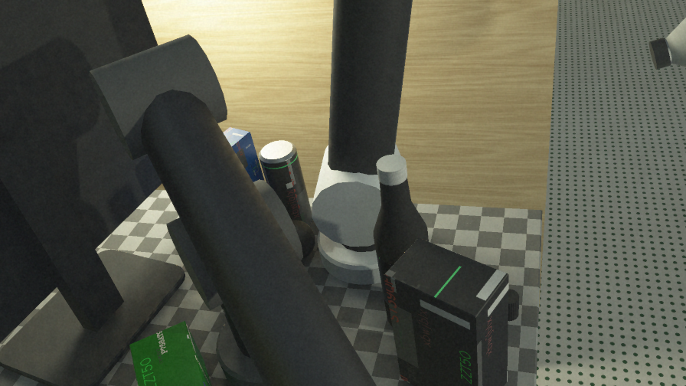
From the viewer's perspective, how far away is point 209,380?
2.336ft

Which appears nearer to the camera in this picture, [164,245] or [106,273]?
[106,273]

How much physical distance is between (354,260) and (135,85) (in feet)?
1.167

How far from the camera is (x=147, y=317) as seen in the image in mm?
807

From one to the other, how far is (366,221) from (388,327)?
0.432ft

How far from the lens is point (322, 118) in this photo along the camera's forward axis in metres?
1.268

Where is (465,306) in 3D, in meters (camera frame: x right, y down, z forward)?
(0.107, 0.100, 0.536)

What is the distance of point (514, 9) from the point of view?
1020 mm

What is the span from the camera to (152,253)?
92.2cm

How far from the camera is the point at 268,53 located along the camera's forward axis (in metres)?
1.204

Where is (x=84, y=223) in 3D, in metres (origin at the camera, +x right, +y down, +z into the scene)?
(-0.334, 0.039, 0.788)

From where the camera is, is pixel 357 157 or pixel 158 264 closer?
pixel 357 157

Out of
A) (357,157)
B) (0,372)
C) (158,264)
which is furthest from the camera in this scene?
(158,264)

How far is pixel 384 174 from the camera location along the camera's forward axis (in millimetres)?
606

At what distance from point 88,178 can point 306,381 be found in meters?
0.481

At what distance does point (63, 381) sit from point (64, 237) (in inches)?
6.95

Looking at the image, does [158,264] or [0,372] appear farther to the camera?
[158,264]

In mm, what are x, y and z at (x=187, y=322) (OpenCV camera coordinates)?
(-205, 170, 803)

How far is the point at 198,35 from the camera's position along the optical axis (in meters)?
1.220

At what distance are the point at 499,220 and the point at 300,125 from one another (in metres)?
0.564

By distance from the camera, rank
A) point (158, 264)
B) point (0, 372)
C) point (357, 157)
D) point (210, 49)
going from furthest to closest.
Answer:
point (210, 49) > point (158, 264) > point (0, 372) > point (357, 157)

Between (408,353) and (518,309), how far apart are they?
0.164 m

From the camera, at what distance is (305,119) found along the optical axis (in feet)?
4.202
